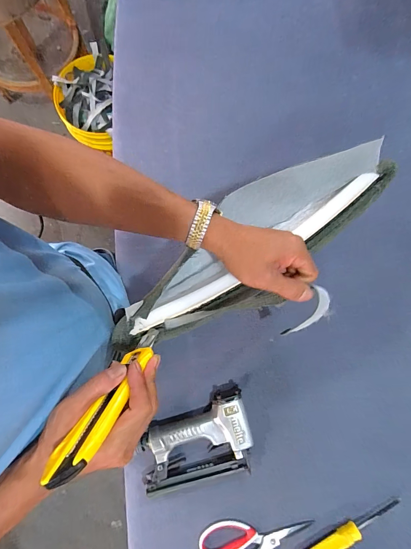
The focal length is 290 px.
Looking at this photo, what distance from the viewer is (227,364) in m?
0.541

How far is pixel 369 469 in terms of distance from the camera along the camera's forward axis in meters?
0.514

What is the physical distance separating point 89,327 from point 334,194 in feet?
1.143

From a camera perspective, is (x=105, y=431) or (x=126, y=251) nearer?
(x=105, y=431)

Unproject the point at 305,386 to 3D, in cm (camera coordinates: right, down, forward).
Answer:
(18.2, 20.3, 53.2)

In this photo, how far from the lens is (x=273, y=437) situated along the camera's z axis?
0.520m

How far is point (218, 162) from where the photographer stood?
61.4 cm

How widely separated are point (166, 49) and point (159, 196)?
0.564 meters

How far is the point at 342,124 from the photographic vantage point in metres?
0.598

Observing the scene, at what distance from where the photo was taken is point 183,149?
62.1 cm

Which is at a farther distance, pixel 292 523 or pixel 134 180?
pixel 292 523

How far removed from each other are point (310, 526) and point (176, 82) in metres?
0.892

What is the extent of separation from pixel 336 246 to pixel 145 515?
58.2 cm

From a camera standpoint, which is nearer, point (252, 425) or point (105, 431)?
point (105, 431)

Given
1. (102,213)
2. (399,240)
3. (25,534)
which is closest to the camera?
(102,213)

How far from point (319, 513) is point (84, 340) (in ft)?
1.639

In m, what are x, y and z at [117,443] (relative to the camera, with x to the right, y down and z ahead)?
(-0.077, 0.148, 0.258)

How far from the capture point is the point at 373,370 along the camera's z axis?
1.763 ft

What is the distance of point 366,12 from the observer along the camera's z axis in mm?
626

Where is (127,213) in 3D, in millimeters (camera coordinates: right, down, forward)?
(-78, -61, 292)

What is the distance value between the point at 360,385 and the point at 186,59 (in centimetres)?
75.9

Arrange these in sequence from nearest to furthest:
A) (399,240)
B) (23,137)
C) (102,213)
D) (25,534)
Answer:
(23,137) → (102,213) → (399,240) → (25,534)

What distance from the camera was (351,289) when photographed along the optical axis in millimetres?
549
